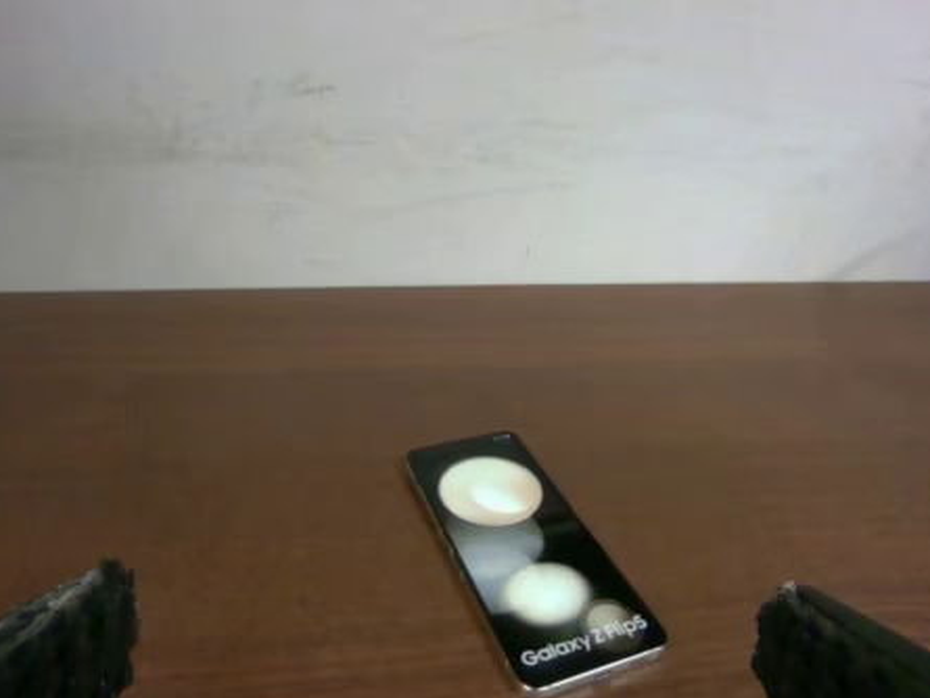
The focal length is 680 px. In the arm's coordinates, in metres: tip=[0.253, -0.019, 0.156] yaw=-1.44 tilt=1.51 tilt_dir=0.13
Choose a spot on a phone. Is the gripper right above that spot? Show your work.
Phone: pixel (573, 625)
Spot straight below the gripper: below the image
Offset right in the image ≈ 0.051 m
Offset up in the image ≈ 0.138 m
Image right, in the arm's axes = (cos(yaw), sin(yaw)) = (cos(-1.44), sin(-1.44)) = (0.130, -0.991)
Image up, in the arm's axes = (-sin(yaw), cos(yaw)) = (0.991, 0.130)
Move = offset right * image right + offset up * image up = 0.051 * (0.130, -0.991) + 0.138 * (0.991, 0.130) = (0.143, -0.033) m
Goal = tip + move = (0.253, -0.019) + (0.143, -0.033) = (0.396, -0.052) m
Distance to move = sqrt(0.143^2 + (-0.033)^2) = 0.147 m
Lined up (within 0.02 m)? 0.147 >= 0.02, so no
